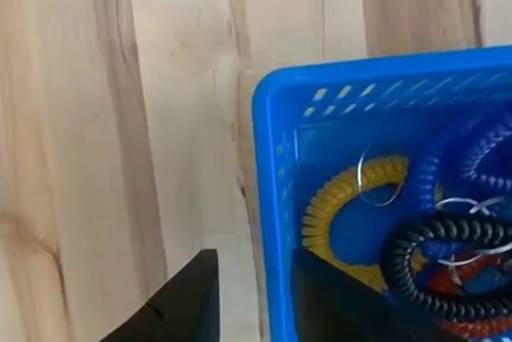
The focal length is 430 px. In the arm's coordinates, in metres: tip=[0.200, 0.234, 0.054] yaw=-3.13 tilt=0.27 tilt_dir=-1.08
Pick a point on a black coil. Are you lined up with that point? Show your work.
Black coil: pixel (488, 232)
Where the gripper would land: (266, 257)
Gap right in the image: about 0.070 m
Gap up in the image: about 0.003 m
Image right, in the arm's axes = (cos(yaw), sin(yaw)) = (cos(-3.13), sin(-3.13)) = (-1.000, -0.012)
Image up, in the arm's axes = (-sin(yaw), cos(yaw)) = (0.012, -1.000)
Move = gap right * image right + gap up * image up = 0.070 * (-1.000, -0.012) + 0.003 * (0.012, -1.000) = (-0.070, -0.004) m
Target = tip + move = (0.200, 0.234) + (-0.070, -0.004) = (0.130, 0.230) m
Length of the move = sqrt((-0.070)^2 + (-0.004)^2) = 0.070 m
Lined up (within 0.02 m)? 0.070 >= 0.02, so no
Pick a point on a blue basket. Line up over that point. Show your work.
Blue basket: pixel (338, 91)
Where the gripper would land: (266, 257)
Gap right in the image: about 0.020 m
Gap up in the image: about 0.046 m
Image right, in the arm's axes = (cos(yaw), sin(yaw)) = (cos(-3.13), sin(-3.13)) = (-1.000, -0.012)
Image up, in the arm's axes = (-sin(yaw), cos(yaw)) = (0.012, -1.000)
Move = gap right * image right + gap up * image up = 0.020 * (-1.000, -0.012) + 0.046 * (0.012, -1.000) = (-0.019, -0.046) m
Target = tip + move = (0.200, 0.234) + (-0.019, -0.046) = (0.181, 0.188) m
Length of the move = sqrt((-0.019)^2 + (-0.046)^2) = 0.050 m
Lined up already (within 0.02 m)? 0.050 >= 0.02, so no
